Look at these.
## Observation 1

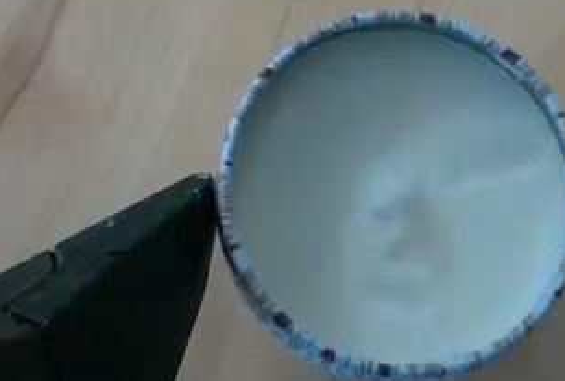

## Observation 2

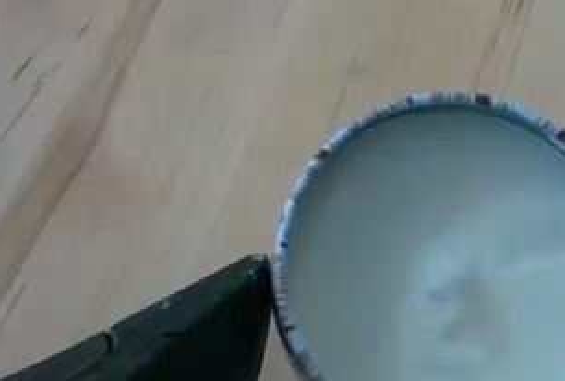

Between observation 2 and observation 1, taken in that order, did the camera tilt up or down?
down
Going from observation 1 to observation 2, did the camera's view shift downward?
no
